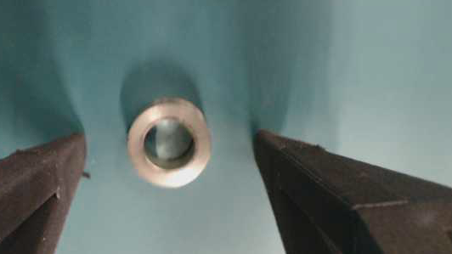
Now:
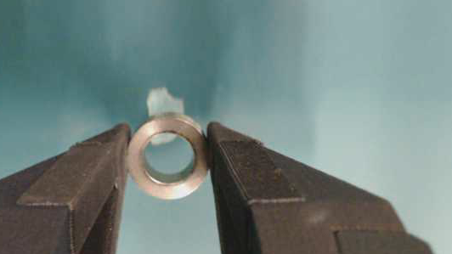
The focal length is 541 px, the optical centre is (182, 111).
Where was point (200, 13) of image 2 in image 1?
[209, 3]
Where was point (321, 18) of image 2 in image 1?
[344, 9]
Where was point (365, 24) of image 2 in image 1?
[393, 16]
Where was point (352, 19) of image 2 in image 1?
[379, 10]
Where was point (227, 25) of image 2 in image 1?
[239, 16]
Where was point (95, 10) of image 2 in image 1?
out of view
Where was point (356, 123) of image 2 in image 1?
[378, 125]
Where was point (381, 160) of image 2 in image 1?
[404, 164]
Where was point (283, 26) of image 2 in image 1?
[301, 18]
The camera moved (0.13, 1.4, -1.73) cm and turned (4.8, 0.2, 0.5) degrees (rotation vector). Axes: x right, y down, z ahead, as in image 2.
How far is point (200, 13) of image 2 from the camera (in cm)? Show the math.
In image 1: (209, 3)
Lens distortion: small
With the camera's turn undone = (209, 3) rotated by (-4.8, -0.2, -0.5) degrees = (206, 49)
Shift in y = 49 - 13 = 36 px
Pixels from centre = 49 - 111 = -62 px
Depth = (focal length × move down - pixels from centre × move ahead) / shift = (541 × 1.4 - (-62) × (-1.73)) / 36 = (757.4 - 107.26) / 36 = 650.14 / 36 = 18.1 cm
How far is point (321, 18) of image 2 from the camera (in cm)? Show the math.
In image 1: (344, 9)
Lens distortion: small
With the camera's turn undone = (344, 9) rotated by (-4.8, -0.2, -0.5) degrees = (339, 54)
Shift in y = 54 - 18 = 36 px
Pixels from centre = 54 - 111 = -57 px
Depth = (focal length × move down - pixels from centre × move ahead) / shift = (541 × 1.4 - (-57) × (-1.73)) / 36 = (757.4 - 98.61) / 36 = 658.79 / 36 = 18.3 cm
